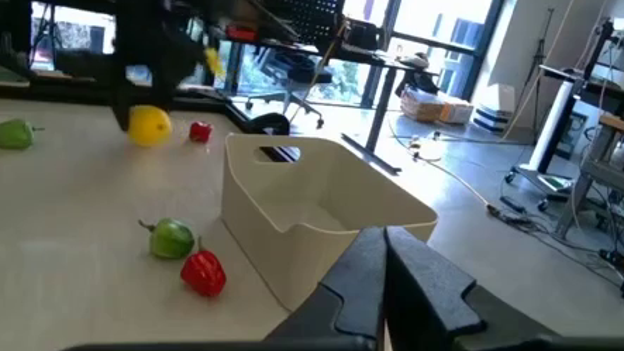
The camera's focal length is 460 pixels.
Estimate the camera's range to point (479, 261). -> 234.3cm.
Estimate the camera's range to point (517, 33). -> 498.8cm.
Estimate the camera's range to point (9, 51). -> 69.5cm.
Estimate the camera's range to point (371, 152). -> 354.7cm.
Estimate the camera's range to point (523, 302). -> 205.1cm.
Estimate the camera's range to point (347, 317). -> 6.3cm.
